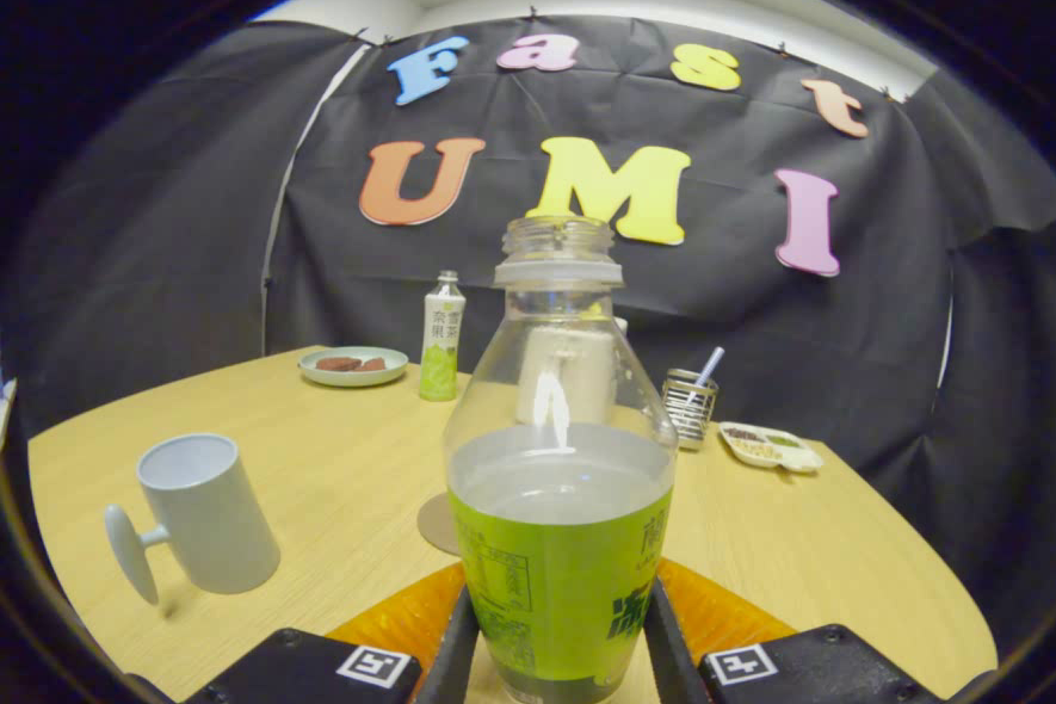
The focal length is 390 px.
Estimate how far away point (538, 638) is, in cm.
9.4
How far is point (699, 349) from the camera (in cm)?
72.5
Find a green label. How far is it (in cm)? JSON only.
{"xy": [561, 575], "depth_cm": 8.6}
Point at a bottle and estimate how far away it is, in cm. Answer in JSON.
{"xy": [561, 432], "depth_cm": 8.8}
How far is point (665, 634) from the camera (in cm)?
8.9
